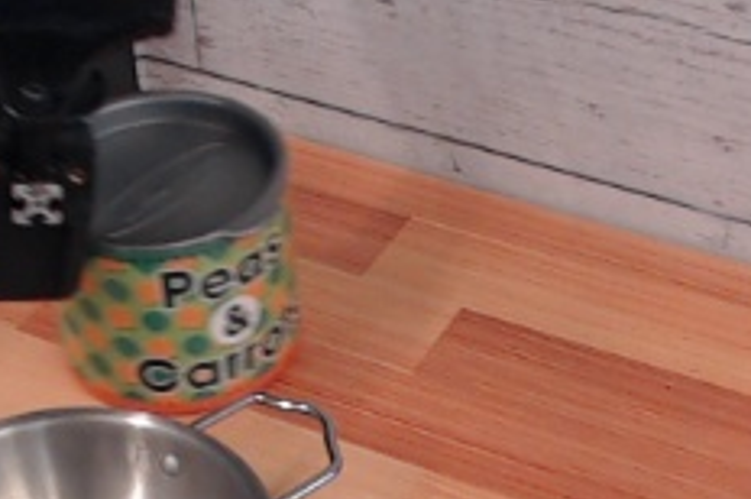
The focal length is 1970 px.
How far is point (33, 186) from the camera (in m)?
0.430
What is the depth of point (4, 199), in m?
0.440
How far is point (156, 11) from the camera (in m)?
0.449
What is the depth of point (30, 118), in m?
0.417
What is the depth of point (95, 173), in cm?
44.2
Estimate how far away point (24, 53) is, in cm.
43.2
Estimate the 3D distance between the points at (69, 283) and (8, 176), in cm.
4.1
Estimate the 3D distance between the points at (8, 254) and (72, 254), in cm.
1.5
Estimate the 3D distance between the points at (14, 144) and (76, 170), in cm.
1.5
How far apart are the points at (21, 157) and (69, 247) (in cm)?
3.6
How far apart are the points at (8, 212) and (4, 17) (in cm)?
4.3
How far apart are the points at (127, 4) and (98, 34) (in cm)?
1.0
